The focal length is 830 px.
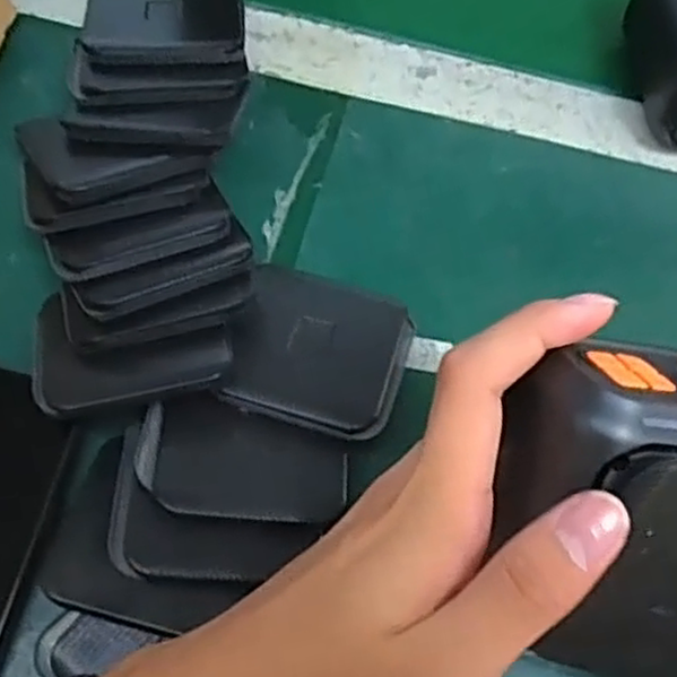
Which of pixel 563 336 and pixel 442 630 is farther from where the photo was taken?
pixel 563 336

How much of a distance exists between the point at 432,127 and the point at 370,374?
141 millimetres

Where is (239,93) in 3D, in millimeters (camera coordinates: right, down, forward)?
(-44, -109, 377)

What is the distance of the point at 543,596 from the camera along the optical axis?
200 mm

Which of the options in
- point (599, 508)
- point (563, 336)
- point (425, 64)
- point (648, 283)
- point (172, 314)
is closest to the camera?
point (599, 508)

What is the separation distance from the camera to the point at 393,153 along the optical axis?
15.82 inches

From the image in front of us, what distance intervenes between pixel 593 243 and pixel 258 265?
0.155 m

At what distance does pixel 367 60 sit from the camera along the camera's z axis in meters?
0.420

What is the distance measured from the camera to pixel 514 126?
0.413 meters

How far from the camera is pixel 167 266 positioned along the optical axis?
1.105 feet

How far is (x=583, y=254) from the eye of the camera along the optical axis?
1.264ft

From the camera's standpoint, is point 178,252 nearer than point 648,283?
Yes

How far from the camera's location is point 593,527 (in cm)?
20.2

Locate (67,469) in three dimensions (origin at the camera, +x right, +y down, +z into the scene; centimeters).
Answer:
(-10.6, 5.1, 32.1)

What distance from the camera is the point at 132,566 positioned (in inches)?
11.30

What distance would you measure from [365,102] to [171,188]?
114 mm

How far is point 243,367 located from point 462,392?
12.2cm

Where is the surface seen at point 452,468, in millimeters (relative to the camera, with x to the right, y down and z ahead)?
(31, 36, 224)

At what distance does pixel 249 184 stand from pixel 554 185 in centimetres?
14.2

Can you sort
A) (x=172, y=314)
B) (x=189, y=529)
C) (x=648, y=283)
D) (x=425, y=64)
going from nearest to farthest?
(x=189, y=529), (x=172, y=314), (x=648, y=283), (x=425, y=64)

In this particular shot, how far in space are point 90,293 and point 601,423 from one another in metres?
0.204

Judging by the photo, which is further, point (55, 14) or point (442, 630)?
point (55, 14)

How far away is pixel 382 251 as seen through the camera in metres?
0.381
